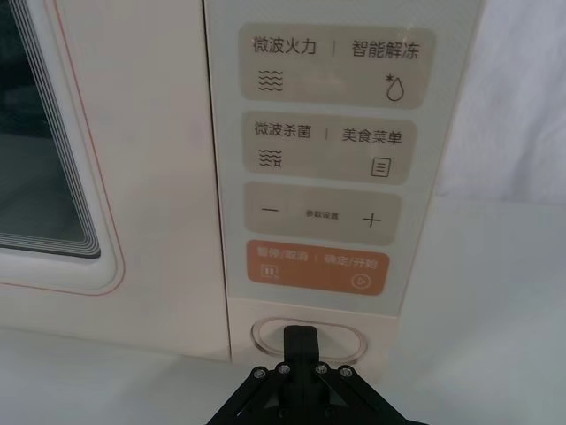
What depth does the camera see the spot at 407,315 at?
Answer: 244 millimetres
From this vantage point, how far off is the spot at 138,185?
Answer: 140 millimetres
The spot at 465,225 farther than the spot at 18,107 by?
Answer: 212 millimetres
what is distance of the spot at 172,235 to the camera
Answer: 150 millimetres
